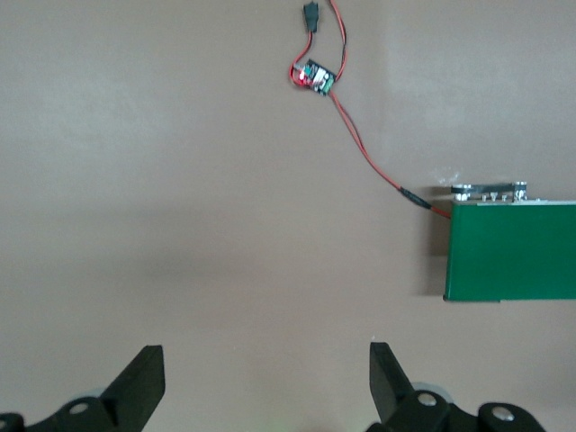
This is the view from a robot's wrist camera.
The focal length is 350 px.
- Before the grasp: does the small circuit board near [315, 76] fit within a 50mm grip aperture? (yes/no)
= yes
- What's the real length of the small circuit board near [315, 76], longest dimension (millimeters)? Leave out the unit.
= 60
